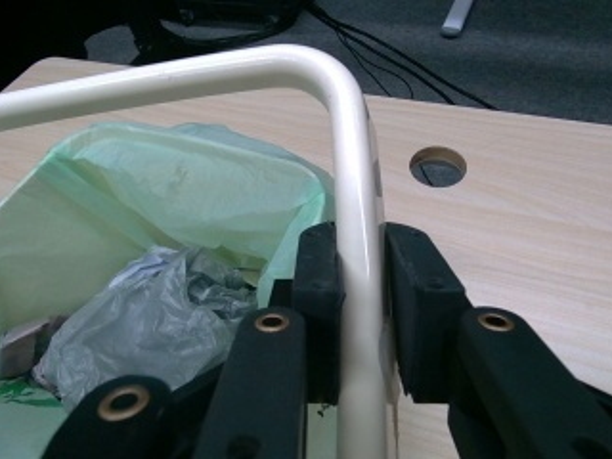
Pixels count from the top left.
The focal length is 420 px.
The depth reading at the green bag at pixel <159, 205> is 8.3 in.
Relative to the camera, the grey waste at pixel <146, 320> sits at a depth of 8.3 in.
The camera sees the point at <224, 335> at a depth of 7.9 in.
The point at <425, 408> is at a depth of 10.2 in.
